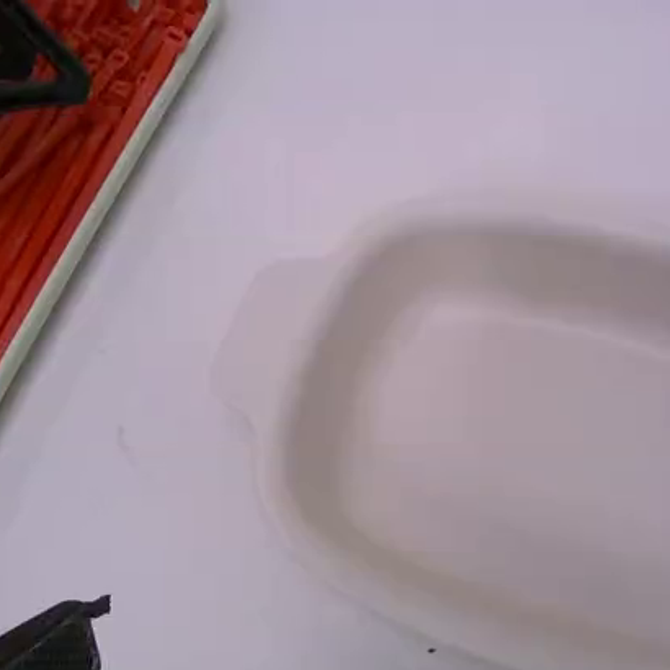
What's the horizontal offset of the white dish located at [540, 433] from the tool tip in this view?
Right 0.049 metres.
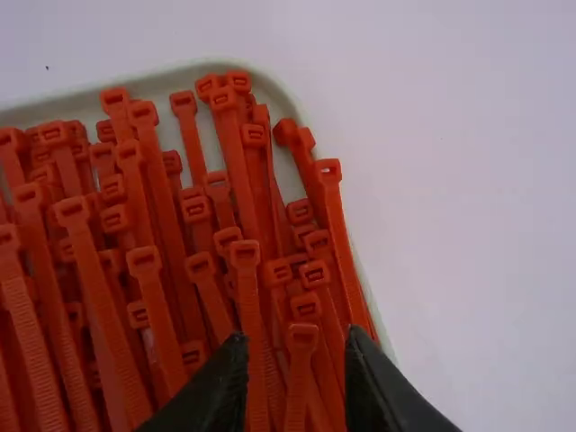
What's the horizontal offset of the tray located at [78, 103] from the tool tip in this view?
Left 0.081 metres.
